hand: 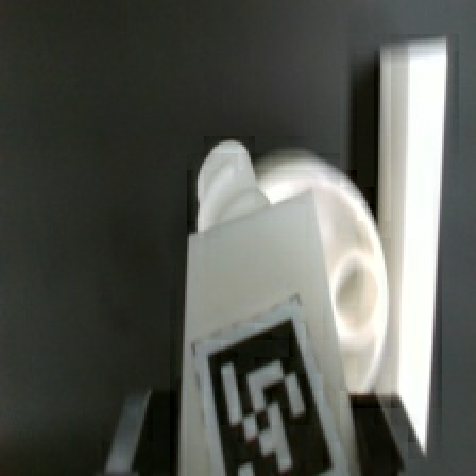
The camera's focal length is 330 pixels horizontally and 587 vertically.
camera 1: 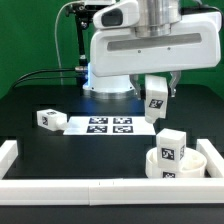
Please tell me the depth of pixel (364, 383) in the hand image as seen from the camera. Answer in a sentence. From where the picture was taken, pixel (364, 383) in the hand image is about 19.9 cm away.
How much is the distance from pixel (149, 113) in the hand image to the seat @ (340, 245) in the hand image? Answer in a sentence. The vector from pixel (149, 113) in the hand image to the seat @ (340, 245) in the hand image has a length of 11.6 cm.
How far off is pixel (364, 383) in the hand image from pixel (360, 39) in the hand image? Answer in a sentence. distance from pixel (360, 39) in the hand image to pixel (364, 383) in the hand image is roughly 11.4 cm
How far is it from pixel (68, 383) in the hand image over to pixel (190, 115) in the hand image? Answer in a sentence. Taking depth into account, pixel (68, 383) in the hand image and pixel (190, 115) in the hand image are 12.1 cm apart.
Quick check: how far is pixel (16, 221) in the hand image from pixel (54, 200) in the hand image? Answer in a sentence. The 3D distance between pixel (16, 221) in the hand image and pixel (54, 200) in the hand image comes to 2.3 cm.
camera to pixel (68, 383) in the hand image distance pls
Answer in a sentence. The camera is separated from pixel (68, 383) in the hand image by 21.1 cm.
